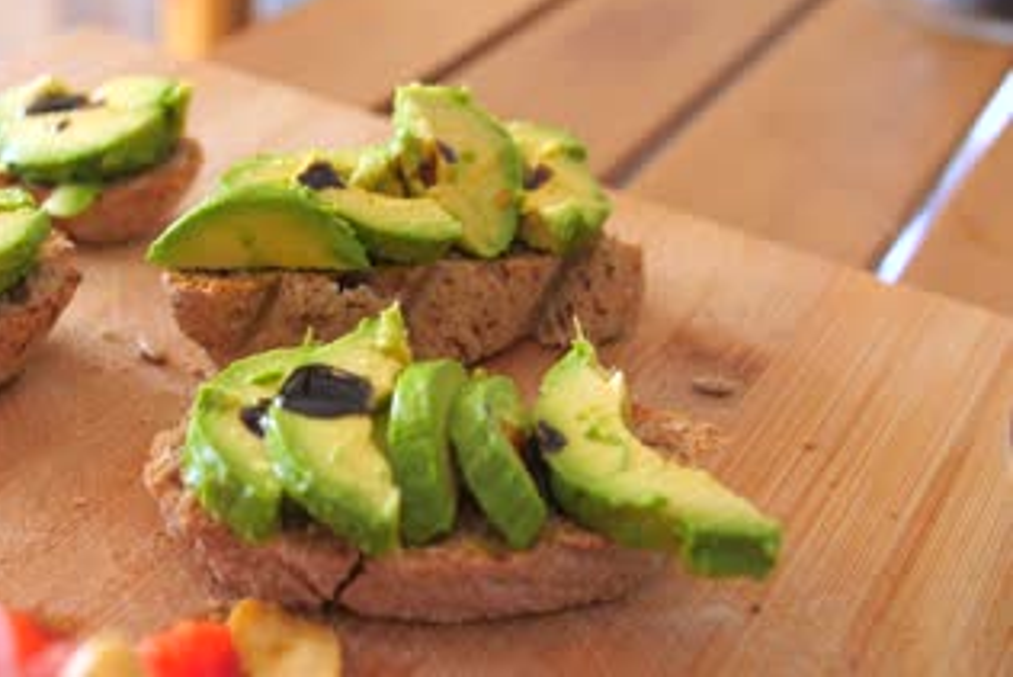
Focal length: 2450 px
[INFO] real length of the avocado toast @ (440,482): 4 inches
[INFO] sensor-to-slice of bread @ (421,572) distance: 17 inches
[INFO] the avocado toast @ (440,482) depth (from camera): 17 inches
